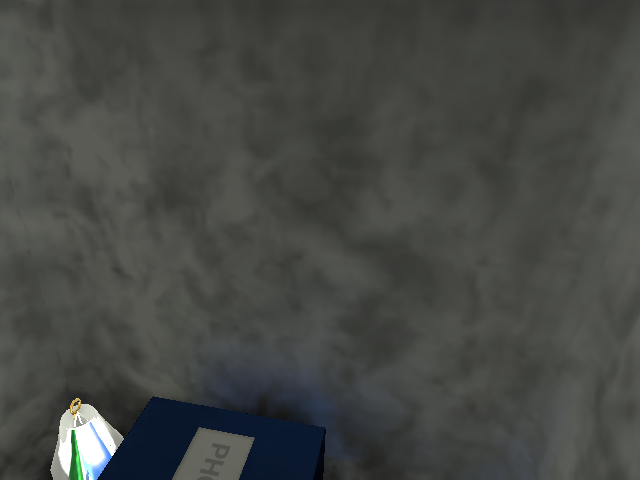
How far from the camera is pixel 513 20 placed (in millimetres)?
260

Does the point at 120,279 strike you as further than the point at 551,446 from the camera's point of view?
Yes

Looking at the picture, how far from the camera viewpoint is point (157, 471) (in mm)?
307

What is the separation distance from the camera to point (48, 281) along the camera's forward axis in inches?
15.73

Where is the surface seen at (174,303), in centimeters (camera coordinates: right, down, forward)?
(-11.5, 5.0, 38.7)

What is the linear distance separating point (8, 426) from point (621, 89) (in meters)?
0.485

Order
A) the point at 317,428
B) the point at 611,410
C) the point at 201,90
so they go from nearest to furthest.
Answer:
the point at 611,410 < the point at 201,90 < the point at 317,428

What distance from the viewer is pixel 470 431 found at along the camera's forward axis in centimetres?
36.2

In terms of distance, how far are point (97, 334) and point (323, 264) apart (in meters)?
0.218

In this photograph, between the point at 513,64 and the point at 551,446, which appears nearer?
the point at 513,64

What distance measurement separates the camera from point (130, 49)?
319 millimetres

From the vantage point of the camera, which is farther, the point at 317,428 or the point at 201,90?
the point at 317,428

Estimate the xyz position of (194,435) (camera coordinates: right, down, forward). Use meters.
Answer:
(-0.085, 0.132, 0.332)

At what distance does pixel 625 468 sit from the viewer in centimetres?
23.4

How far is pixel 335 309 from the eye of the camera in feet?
1.157

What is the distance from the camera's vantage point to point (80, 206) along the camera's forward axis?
376 millimetres

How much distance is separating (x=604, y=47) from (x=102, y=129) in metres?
0.314

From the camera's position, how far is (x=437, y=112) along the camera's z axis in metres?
0.286

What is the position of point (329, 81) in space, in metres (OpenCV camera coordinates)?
(0.006, -0.095, 0.295)

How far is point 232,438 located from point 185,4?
27.9 centimetres

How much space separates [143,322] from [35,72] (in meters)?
0.201

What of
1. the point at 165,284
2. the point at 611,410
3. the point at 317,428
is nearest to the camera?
the point at 611,410

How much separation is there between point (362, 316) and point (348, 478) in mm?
137
